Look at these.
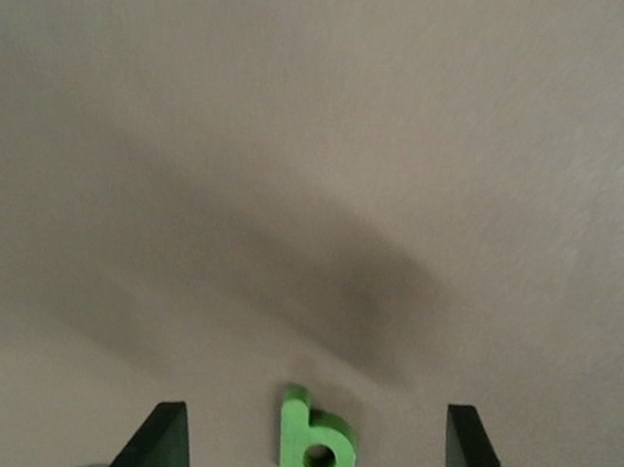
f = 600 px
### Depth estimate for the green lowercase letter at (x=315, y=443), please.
About 18.3 cm.

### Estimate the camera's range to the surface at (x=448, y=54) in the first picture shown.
15.5 cm from the camera.

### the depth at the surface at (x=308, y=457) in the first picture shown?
It's roughly 19.2 cm from the lens.

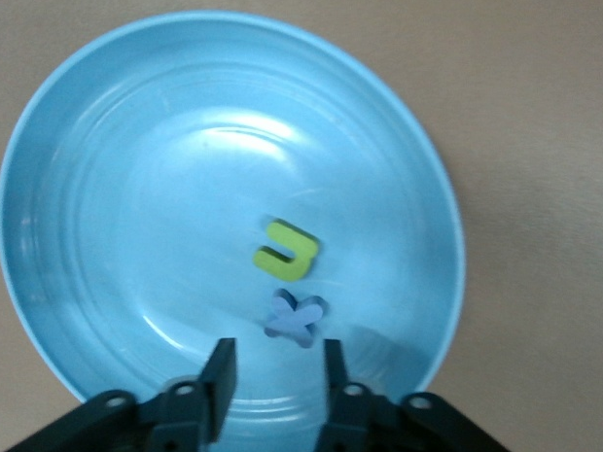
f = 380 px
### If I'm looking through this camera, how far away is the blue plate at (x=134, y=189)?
Close to 17.2 cm.

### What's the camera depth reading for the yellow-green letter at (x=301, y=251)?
I'd say 16.5 cm.

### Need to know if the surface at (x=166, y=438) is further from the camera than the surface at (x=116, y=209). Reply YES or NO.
NO

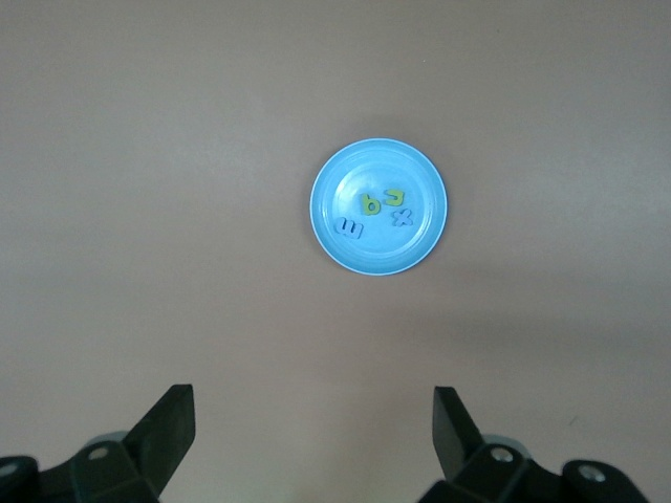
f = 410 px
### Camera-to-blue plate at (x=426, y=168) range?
Roughly 58.8 cm.

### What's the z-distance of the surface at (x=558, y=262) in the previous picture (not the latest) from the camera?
16.1 cm from the camera.

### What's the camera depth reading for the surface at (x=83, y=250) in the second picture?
Somewhere near 17.9 cm.

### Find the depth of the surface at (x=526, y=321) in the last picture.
Its depth is about 62.2 cm.

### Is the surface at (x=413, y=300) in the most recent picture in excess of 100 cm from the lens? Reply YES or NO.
NO

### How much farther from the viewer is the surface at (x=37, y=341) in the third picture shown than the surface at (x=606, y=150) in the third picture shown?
by 9.5 cm

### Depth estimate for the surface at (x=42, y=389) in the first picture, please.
It's 19.7 cm away.

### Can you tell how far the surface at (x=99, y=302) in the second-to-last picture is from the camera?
The depth is 18.6 cm.

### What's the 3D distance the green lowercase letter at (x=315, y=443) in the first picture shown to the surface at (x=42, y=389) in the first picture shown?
~9.0 cm

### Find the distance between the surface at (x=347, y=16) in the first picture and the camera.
Roughly 15.5 cm.

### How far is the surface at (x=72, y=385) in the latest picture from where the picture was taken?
68.7 cm.

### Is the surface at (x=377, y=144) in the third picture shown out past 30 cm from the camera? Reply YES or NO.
YES

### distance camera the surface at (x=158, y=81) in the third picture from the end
Roughly 16.6 cm.

